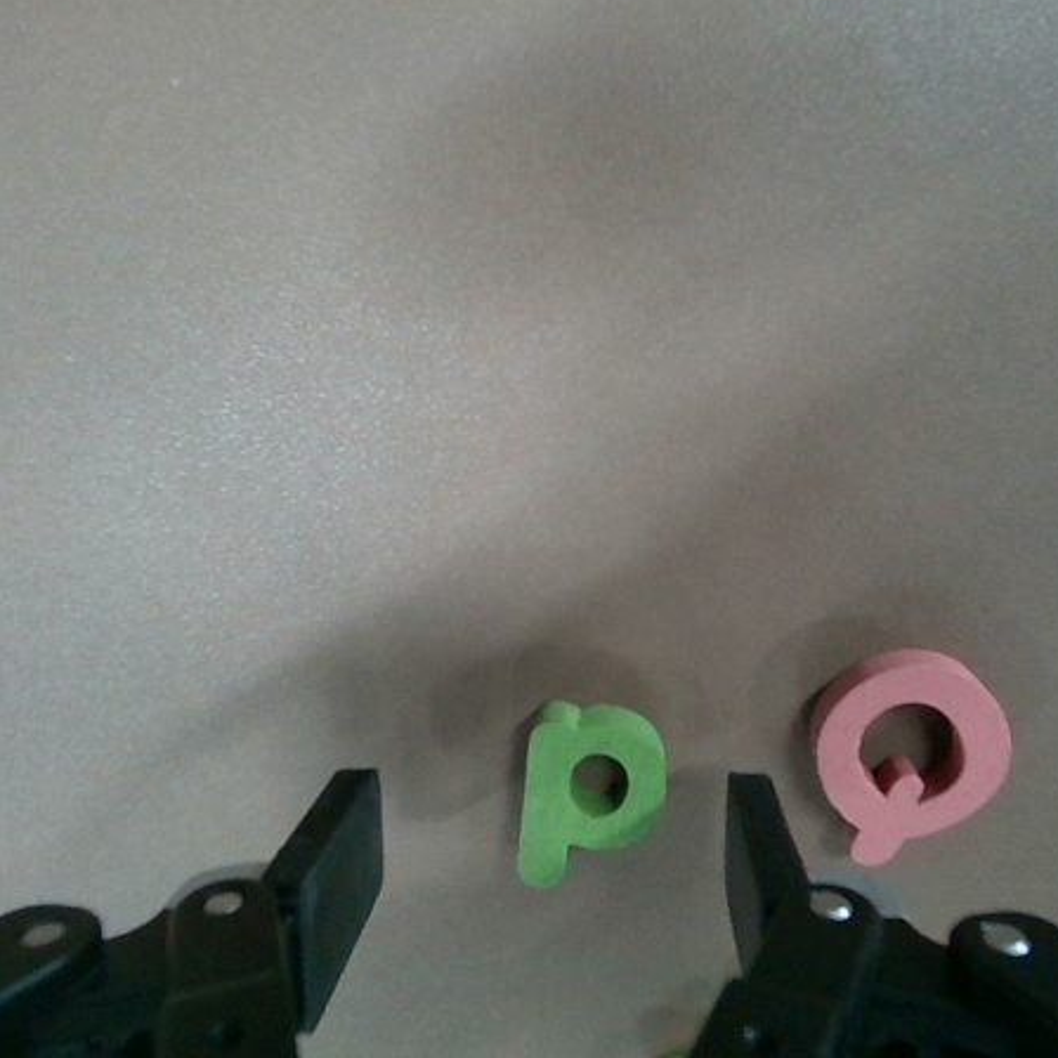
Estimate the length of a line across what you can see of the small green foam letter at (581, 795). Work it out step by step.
Real size ~ 2.5 cm
Opposite edges: (522, 791), (663, 802)
Size in the image = sqrt((663 - 522)**2 + (802 - 791)**2) = 141 px
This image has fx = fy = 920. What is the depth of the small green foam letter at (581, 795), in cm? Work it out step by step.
Distance = focal length * real size / size in the image = 920 * 2.5 / 141 = 16.3 cm
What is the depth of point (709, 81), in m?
0.14
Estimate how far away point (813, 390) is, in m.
0.15
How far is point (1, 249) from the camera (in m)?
0.14
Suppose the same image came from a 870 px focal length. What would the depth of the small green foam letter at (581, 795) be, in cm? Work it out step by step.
Distance = focal length * real size / size in the image = 870 * 2.5 / 141 = 15.4 cm
